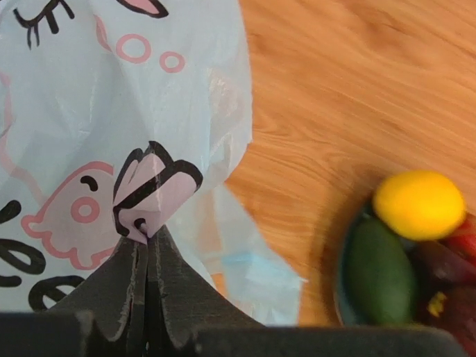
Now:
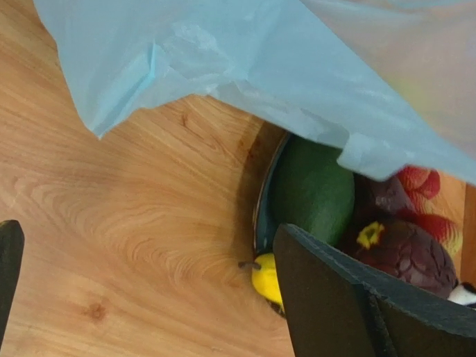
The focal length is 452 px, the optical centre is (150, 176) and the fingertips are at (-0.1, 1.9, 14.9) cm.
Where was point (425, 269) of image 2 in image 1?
out of view
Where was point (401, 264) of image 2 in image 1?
[467, 324]
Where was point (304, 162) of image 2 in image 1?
[361, 253]
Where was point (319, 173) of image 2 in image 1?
[375, 262]
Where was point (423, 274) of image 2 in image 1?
out of view
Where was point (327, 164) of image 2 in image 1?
[379, 252]
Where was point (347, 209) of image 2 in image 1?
[410, 286]
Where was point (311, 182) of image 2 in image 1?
[370, 270]
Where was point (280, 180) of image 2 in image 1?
[350, 271]
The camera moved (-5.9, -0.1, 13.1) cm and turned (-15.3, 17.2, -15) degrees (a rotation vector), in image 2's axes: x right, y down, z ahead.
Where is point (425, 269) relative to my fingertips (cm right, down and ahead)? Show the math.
In image 1: out of view, so can't triangulate
Depth ≈ 29.4 cm
Right of the camera ≈ 18.1 cm
Down from the camera ≈ 6.1 cm
From the fingertips = (right, down, depth) - fingertips = (18.1, 6.1, 29.4) - (-0.1, 1.9, 14.9) = (18.2, 4.2, 14.5) cm
Between the fingers? no
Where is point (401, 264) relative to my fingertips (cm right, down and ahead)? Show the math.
In image 1: (467, 324)
Lens distortion: small
Corrected for the turn = (467, 324) rotated by (15.3, -17.2, 15) degrees = (260, 235)
Shift in x = 260 - 401 = -141 px
Pixels from centre = 260 - 150 = 110 px
Depth = (focal length * move right - pixels from centre * move ahead) / shift = (452 * (-5.9) - 110 * 13.1) / (-141) = (-2666.8 - 1441) / (-141) = -4107.8 / (-141) = 29.1 cm
Right of the camera = (x - centre x) * depth / focal length = (401 - 150) * 29.1 / 452 = 16.2 cm
Down from the camera = (y - centre y) * depth / focal length = (264 - 176) * 29.1 / 452 = 5.7 cm
From the fingertips = (right, down, depth) - fingertips = (16.2, 5.7, 29.1) - (-0.1, 1.9, 14.9) = (16.3, 3.8, 14.2) cm
Between the fingers? no
